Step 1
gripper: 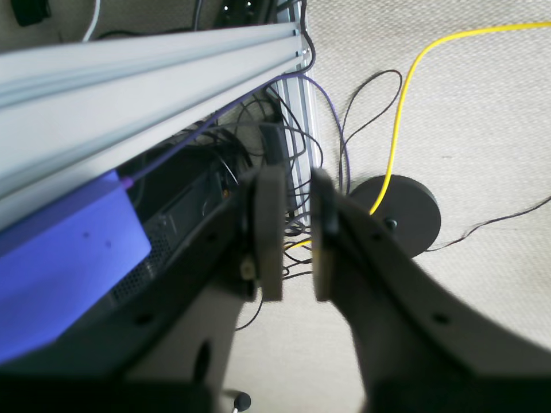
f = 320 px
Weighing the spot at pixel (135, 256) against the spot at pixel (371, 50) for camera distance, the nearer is the spot at pixel (135, 256).
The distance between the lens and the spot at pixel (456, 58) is 49.2 centimeters.
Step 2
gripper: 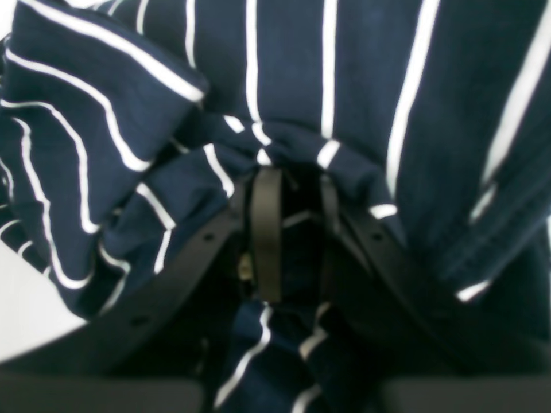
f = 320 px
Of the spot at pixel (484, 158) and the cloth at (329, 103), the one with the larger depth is the cloth at (329, 103).
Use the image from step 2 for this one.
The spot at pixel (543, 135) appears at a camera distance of 7.6 centimeters.
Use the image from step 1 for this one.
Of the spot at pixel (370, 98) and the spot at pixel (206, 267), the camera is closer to the spot at pixel (206, 267).
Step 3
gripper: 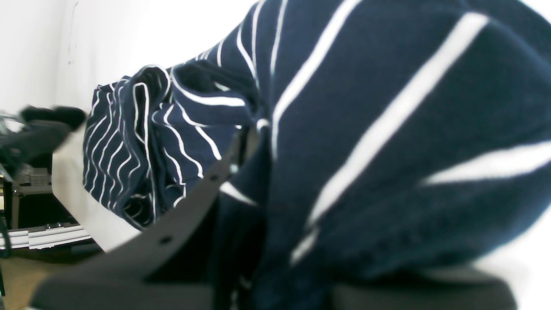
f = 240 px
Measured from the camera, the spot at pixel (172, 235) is 5.6 centimeters away.
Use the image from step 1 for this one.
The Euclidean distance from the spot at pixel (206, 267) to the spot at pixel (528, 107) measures 63.4 centimeters.
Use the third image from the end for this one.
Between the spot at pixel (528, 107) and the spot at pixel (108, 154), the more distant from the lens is the spot at pixel (528, 107).
